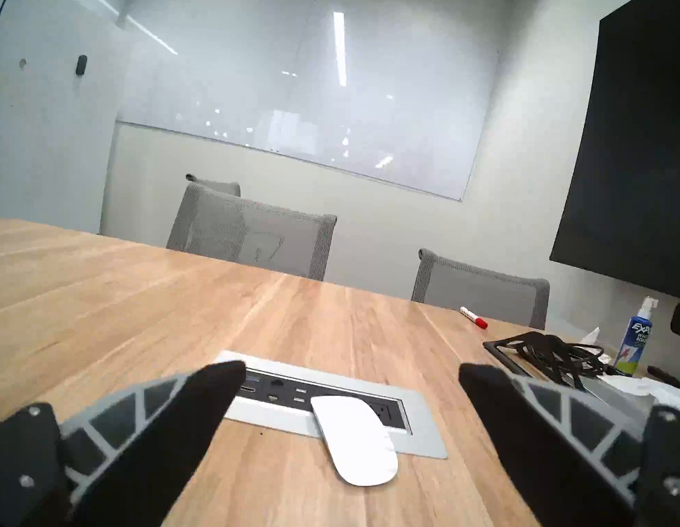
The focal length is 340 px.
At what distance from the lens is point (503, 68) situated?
2.26 m

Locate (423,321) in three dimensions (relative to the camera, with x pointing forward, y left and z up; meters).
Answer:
(0.733, -0.186, -0.127)

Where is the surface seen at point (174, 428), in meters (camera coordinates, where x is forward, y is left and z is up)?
(0.076, 0.040, -0.040)

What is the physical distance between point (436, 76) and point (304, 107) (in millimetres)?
1013

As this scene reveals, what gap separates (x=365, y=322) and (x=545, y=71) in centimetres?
192.1

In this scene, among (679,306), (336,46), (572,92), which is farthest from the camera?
(336,46)

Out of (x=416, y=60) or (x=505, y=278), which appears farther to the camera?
(x=416, y=60)

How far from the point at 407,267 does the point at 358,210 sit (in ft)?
1.94

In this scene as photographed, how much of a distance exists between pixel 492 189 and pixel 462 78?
0.98m

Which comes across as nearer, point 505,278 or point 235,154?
point 505,278

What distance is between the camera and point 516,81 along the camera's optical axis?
2.03 meters

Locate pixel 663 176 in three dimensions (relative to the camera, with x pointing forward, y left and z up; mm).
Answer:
(705, -825, 231)

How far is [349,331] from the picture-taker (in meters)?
0.56

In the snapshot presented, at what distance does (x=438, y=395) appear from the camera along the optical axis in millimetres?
407

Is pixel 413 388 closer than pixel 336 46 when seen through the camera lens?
Yes

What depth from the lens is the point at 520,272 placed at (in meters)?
1.56

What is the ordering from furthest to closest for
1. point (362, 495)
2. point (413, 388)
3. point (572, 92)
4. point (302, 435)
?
point (572, 92) > point (413, 388) > point (302, 435) > point (362, 495)

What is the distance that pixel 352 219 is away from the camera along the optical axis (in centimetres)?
257.4

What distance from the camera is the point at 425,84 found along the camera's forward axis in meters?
2.42

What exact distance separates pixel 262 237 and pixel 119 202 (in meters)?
2.29

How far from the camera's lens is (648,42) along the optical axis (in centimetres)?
76.0

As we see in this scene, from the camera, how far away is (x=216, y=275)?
0.70 m

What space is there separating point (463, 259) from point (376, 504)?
2.26m
